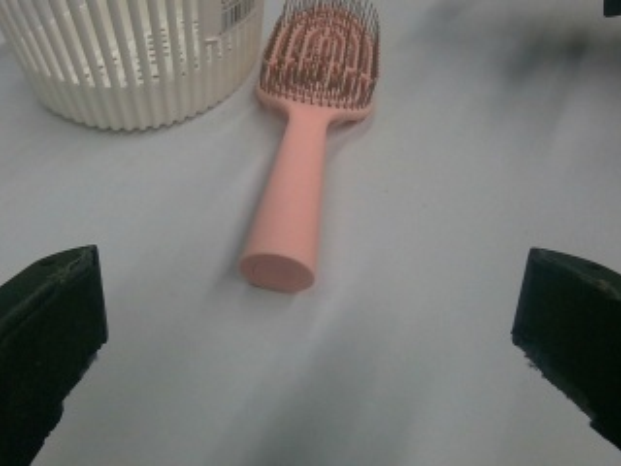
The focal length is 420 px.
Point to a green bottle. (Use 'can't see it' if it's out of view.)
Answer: can't see it
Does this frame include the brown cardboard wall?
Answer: No.
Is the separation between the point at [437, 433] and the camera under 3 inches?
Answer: No.
